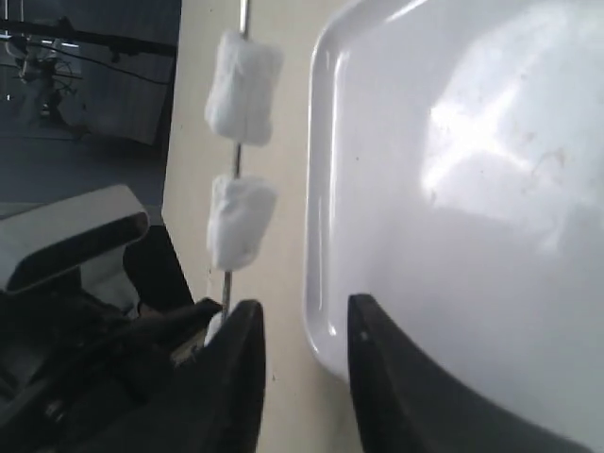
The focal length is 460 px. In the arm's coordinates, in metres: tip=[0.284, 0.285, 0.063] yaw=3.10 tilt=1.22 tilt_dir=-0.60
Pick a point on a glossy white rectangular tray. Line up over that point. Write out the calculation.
Glossy white rectangular tray: at (491, 237)
Spot straight below the gripper: (524, 330)
Error right in the picture: about -0.010 m
Error up in the picture: about 0.031 m
Picture right, in the arm's axes = (cos(yaw), sin(yaw)) = (cos(3.10), sin(3.10)) = (-0.999, 0.042)
Picture up, in the arm's axes = (-sin(yaw), cos(yaw)) = (-0.042, -0.999)
Move = error right * picture right + error up * picture up = -0.010 * (-0.999, 0.042) + 0.031 * (-0.042, -0.999) = (0.009, -0.031) m
Goal = tip + move = (0.284, 0.285) + (0.009, -0.031) = (0.293, 0.254) m
Length of the move = sqrt(0.009^2 + (-0.031)^2) = 0.032 m
Already lined up (within 0.02 m)? 0.032 >= 0.02, so no
